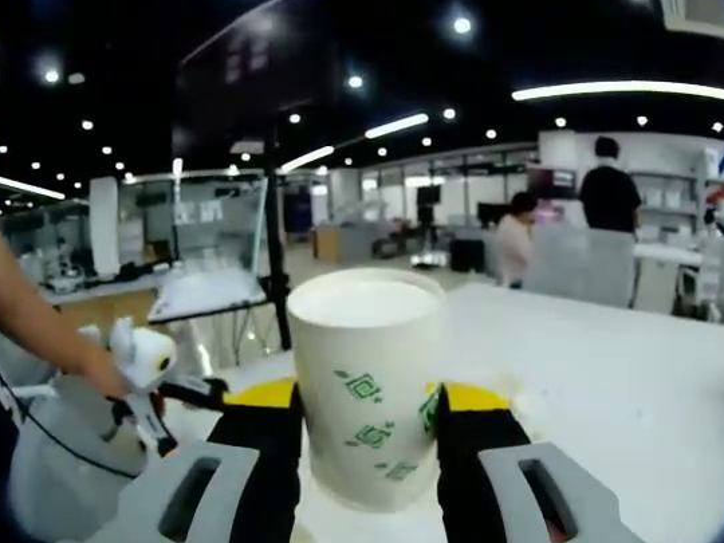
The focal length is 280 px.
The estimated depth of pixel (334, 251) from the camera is 5.549 metres.
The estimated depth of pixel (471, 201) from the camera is 5.519 metres.
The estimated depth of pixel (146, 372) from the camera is 0.233 metres.
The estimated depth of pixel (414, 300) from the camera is 0.085 metres.
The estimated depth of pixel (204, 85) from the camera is 0.563 metres.
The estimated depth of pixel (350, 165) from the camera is 5.880 metres.
